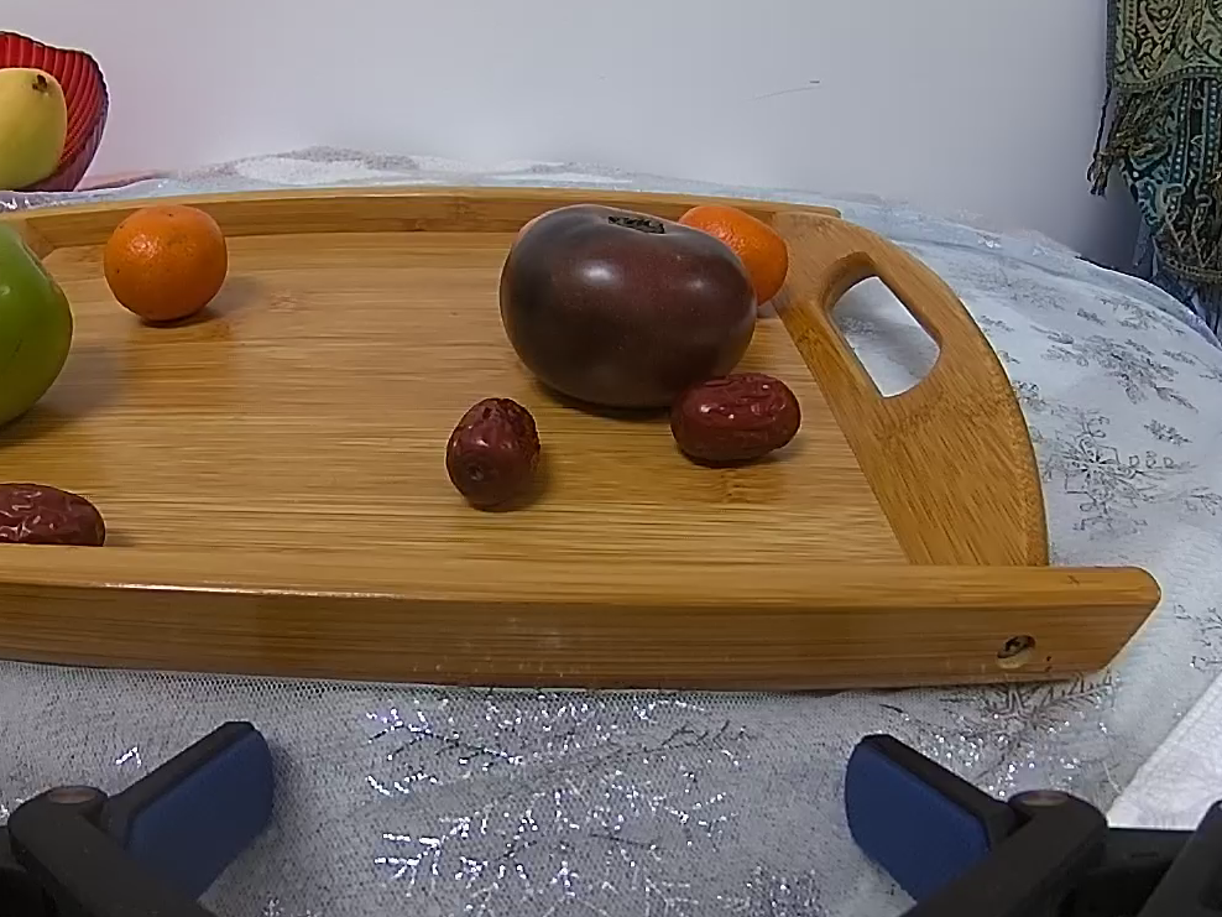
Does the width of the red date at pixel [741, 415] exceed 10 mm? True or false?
true
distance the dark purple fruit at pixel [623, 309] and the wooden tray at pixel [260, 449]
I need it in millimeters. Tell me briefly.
It's about 94 mm.
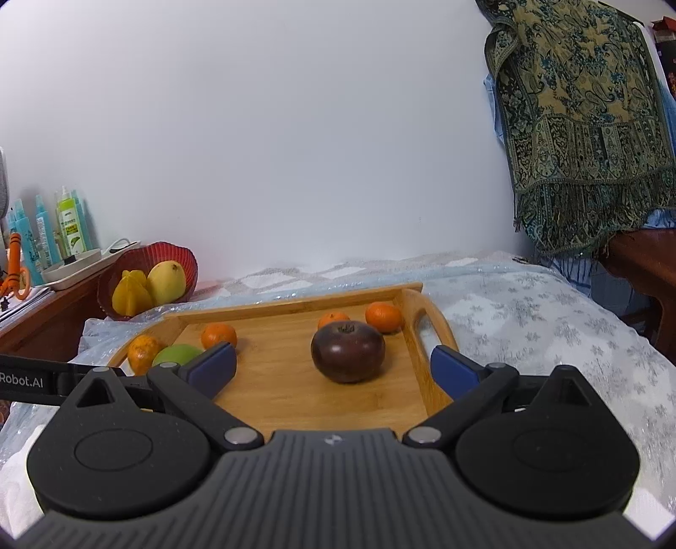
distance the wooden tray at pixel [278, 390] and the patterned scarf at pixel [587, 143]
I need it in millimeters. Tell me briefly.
It's about 743 mm.
